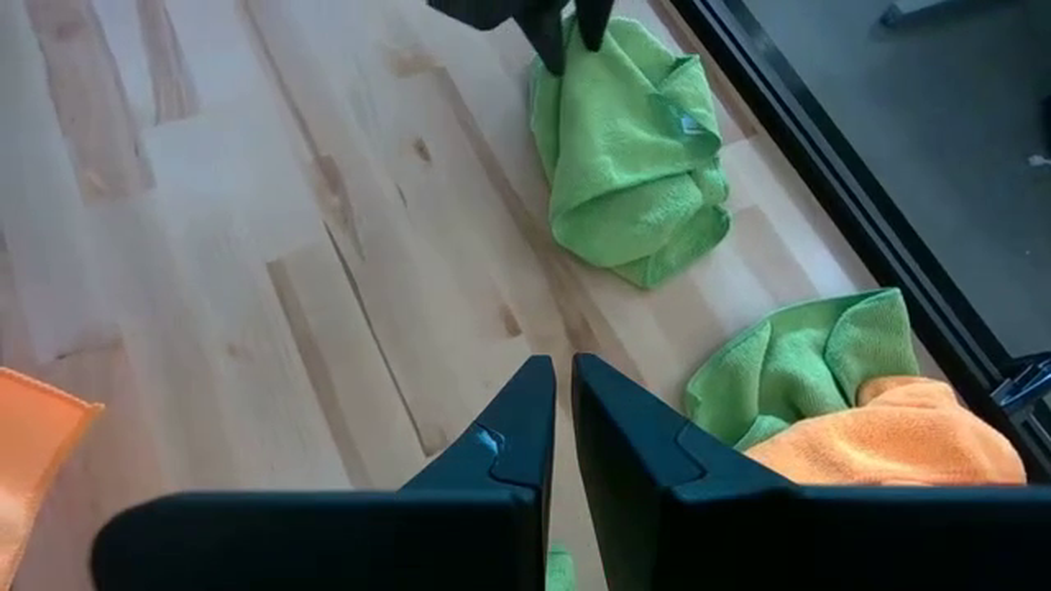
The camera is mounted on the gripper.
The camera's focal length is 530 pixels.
The towel at pixel <626, 130> — depth? 364 mm
Whats the length of the towel at pixel <626, 130> 183 mm
Let's figure out how wide the towel at pixel <626, 130> is. 129 mm
